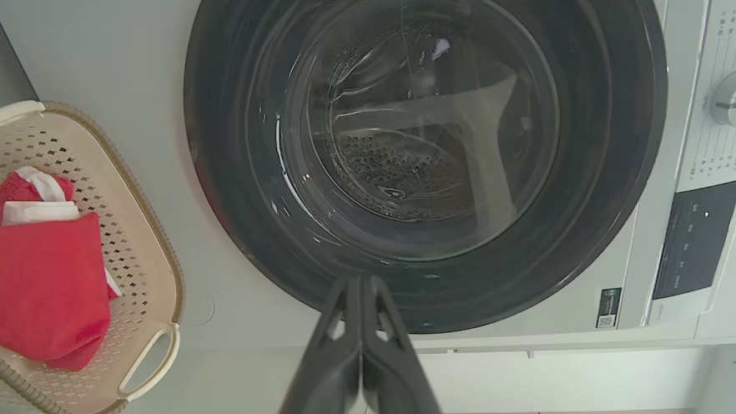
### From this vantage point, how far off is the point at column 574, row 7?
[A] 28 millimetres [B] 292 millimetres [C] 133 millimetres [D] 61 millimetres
[B] 292 millimetres

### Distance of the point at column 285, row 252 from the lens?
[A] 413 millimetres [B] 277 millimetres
[A] 413 millimetres

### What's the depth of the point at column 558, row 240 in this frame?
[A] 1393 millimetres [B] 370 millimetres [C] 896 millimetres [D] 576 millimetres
[B] 370 millimetres

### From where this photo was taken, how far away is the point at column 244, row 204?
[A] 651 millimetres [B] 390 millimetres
[B] 390 millimetres

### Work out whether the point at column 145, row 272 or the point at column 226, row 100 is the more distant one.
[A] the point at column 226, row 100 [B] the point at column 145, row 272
[B] the point at column 145, row 272

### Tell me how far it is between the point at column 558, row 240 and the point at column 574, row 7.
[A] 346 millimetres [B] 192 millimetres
[B] 192 millimetres

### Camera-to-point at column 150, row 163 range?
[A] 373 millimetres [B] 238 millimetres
[A] 373 millimetres

